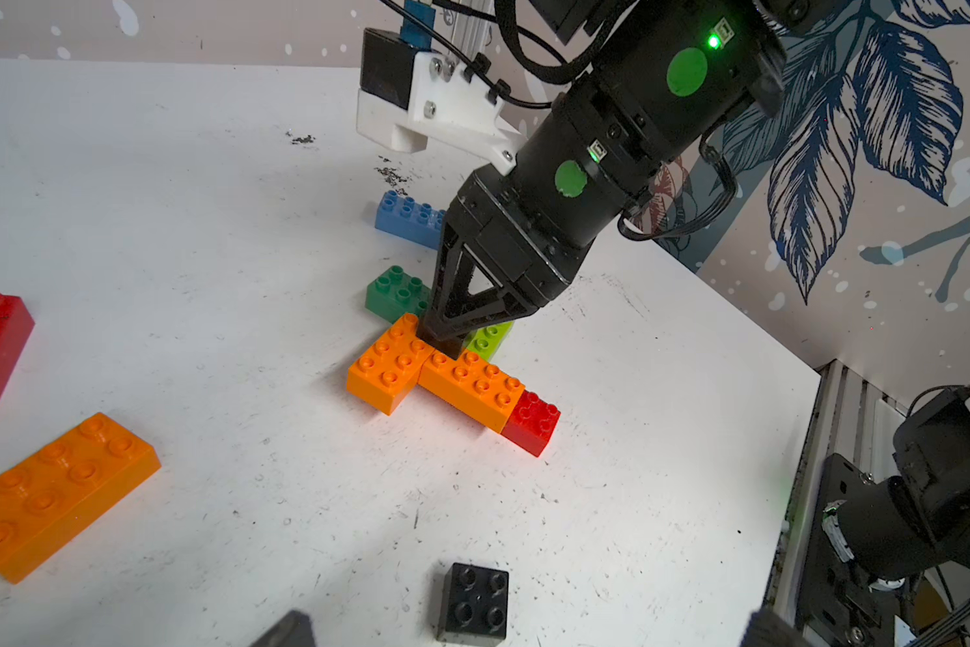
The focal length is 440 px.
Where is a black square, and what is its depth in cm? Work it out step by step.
Position in the image: (474, 586)
Edges: (442, 600), (507, 609)
Apparent size = √((507 − 442)² + (609 − 600)²) = 66 px
True size ≈ 3.3 cm
Distance = focal length × true size ÷ apparent size = 440 × 3.3 ÷ 66 = 22.0 cm
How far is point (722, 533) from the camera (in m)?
0.340
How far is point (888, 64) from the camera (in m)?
0.445
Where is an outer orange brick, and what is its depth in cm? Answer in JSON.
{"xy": [49, 496], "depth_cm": 18.4}
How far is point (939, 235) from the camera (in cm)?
48.5
